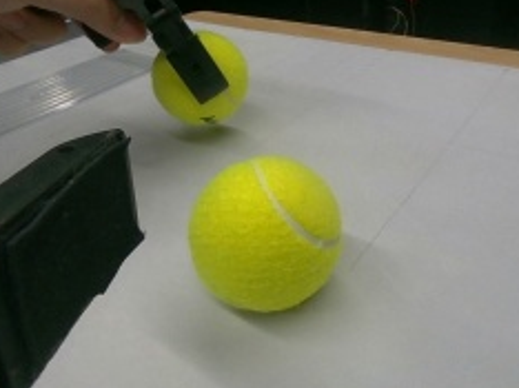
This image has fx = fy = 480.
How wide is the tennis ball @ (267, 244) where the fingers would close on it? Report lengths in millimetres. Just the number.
61
